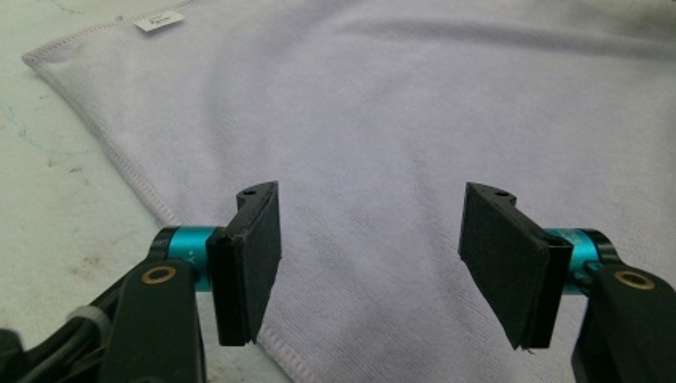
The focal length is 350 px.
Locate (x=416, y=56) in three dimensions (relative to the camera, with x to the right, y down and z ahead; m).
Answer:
(0.056, -0.094, 0.241)

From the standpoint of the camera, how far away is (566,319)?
0.13 m

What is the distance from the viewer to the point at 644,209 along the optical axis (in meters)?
0.17

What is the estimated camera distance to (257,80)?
0.701 feet

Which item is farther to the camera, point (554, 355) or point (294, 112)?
point (294, 112)

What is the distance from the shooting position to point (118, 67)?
215mm

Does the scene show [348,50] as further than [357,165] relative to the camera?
Yes

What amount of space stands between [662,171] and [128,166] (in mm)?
275

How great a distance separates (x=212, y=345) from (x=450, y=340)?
0.09m

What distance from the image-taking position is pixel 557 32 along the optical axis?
0.27 metres

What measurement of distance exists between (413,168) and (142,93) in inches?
6.37

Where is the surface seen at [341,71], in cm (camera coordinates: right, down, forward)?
(0.4, -7.8, 22.4)

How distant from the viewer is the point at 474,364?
0.12m

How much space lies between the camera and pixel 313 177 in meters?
0.17

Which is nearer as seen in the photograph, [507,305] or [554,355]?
[507,305]

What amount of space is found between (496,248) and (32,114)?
0.24 metres

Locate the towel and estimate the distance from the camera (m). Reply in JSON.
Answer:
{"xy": [399, 120], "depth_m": 0.197}

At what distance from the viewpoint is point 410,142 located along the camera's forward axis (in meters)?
0.19
